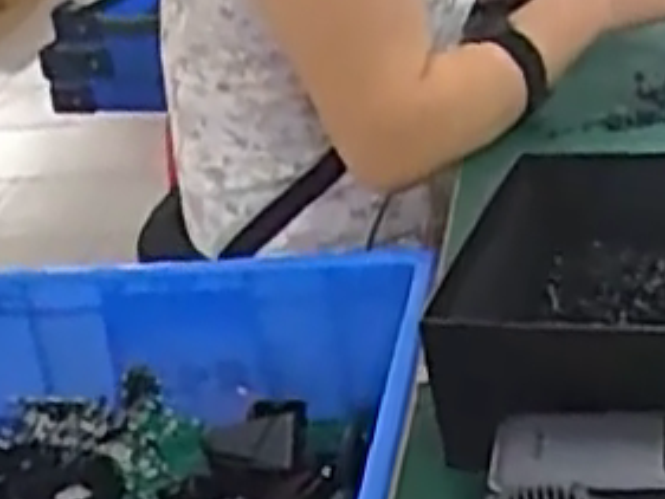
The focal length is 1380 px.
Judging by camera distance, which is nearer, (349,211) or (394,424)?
(394,424)

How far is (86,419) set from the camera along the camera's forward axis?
103.4 cm

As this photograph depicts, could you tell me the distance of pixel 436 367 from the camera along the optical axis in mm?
667

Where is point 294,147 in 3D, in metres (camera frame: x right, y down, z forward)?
(-0.030, -0.080, 1.076)

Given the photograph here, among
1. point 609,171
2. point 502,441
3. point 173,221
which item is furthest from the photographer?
point 173,221

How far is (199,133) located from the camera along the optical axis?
3.710 feet

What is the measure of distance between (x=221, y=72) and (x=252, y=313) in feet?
0.677

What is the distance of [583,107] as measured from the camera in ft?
3.406

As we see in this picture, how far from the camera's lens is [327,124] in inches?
40.88

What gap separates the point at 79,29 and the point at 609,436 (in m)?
1.382

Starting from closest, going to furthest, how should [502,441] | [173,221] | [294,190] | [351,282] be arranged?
[502,441] < [351,282] < [294,190] < [173,221]

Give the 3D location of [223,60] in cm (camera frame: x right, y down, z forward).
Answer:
(-8.5, -14.8, 107.8)

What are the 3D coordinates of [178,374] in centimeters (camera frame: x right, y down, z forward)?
(-11.6, 9.4, 104.4)

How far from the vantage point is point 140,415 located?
3.388ft

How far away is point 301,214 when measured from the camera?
111.2 centimetres

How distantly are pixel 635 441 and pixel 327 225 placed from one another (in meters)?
0.552

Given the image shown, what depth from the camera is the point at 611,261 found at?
75.1 cm

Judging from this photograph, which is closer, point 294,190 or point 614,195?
point 614,195

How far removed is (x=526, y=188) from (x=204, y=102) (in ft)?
1.311

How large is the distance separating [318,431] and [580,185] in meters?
0.335

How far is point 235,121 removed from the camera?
1098mm

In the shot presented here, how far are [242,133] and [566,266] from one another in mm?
412

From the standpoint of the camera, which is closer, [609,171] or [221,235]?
[609,171]
